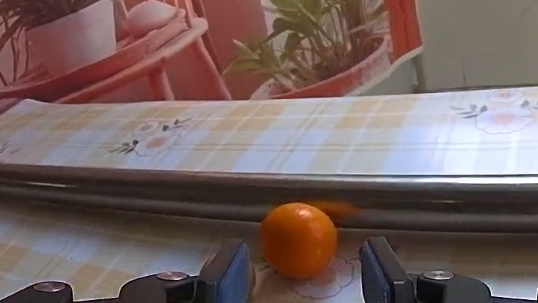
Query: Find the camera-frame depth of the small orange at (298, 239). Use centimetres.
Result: Roughly 25.2 cm.
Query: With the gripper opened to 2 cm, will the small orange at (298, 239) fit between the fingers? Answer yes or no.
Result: No.
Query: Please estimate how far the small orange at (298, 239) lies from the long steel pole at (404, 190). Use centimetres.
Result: Roughly 5.5 cm.
